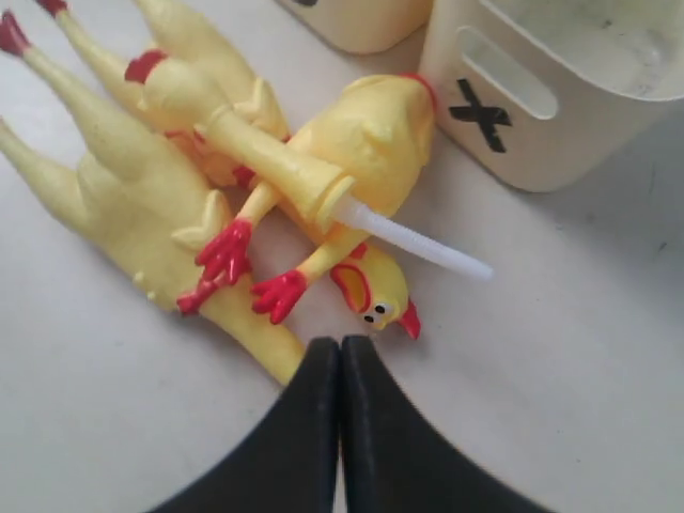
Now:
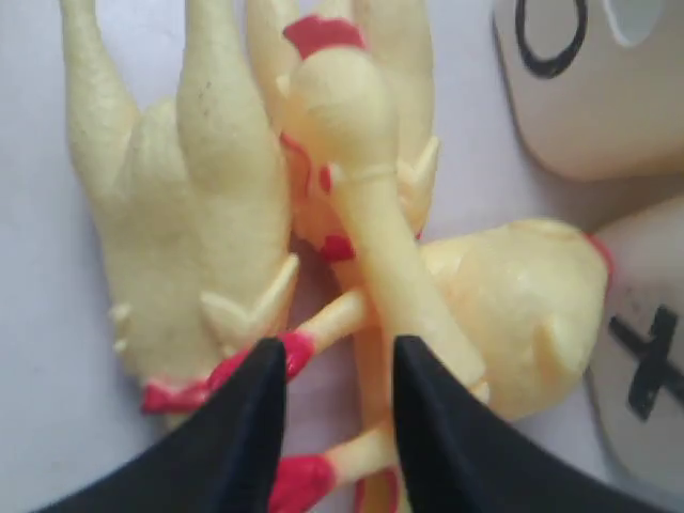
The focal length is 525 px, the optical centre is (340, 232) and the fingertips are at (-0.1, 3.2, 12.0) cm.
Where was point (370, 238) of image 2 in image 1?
[240, 147]
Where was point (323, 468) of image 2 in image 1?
[293, 274]
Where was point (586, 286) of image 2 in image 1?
[381, 94]
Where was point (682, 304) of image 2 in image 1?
[463, 68]
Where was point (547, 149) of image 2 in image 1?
[350, 41]
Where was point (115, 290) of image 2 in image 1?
[127, 268]
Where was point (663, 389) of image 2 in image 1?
[496, 126]
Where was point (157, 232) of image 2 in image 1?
[125, 221]
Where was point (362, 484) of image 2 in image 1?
[341, 282]
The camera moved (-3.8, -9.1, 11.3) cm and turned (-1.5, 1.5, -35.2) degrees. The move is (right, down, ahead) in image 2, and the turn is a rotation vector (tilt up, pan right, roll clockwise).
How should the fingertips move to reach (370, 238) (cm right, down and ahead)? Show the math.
Match in image 1: (240, 147)
Lens distortion: small
Corrected for the turn = (240, 147) rotated by (1.5, -1.5, 35.2) degrees = (298, 87)
Disparity in y = 87 - 238 = -151 px
Pixels from centre = 87 - 232 = -145 px
Depth = (focal length * move down - pixels from centre * move ahead) / disparity = (525 * (-9.1) - (-145) * 11.3) / (-151) = (-4777.5 - (-1638.5)) / (-151) = -3139 / (-151) = 20.8 cm
Right of the camera = (x - centre x) * depth / focal length = (370 - 340) * 20.8 / 525 = 1.2 cm
Down from the camera = (y - centre y) * depth / focal length = (238 - 232) * 20.8 / 525 = 0.2 cm
Offset = (right, down, depth) - fingertips = (1.2, 0.2, 20.8) - (-0.1, 3.2, 12.0) = (1.3, -3.0, 8.8) cm
Would closing now pinch that exact spot? no
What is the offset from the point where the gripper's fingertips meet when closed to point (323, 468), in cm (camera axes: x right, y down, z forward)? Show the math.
Match in image 1: (293, 274)
Lens distortion: small
Corrected for the turn = (293, 274) rotated by (1.5, -1.5, 35.2) degrees = (268, 222)
Disparity in y = 222 - 468 = -246 px
Pixels from centre = 222 - 232 = -10 px
Depth = (focal length * move down - pixels from centre * move ahead) / disparity = (525 * (-9.1) - (-10) * 11.3) / (-246) = (-4777.5 - (-113)) / (-246) = -4664.5 / (-246) = 19.0 cm
Right of the camera = (x - centre x) * depth / focal length = (323 - 340) * 19.0 / 525 = -0.6 cm
Down from the camera = (y - centre y) * depth / focal length = (468 - 232) * 19.0 / 525 = 8.5 cm
Offset = (right, down, depth) - fingertips = (-0.6, 8.5, 19.0) - (-0.1, 3.2, 12.0) = (-0.5, 5.3, 7.0) cm
Would closing now pinch that exact spot? no
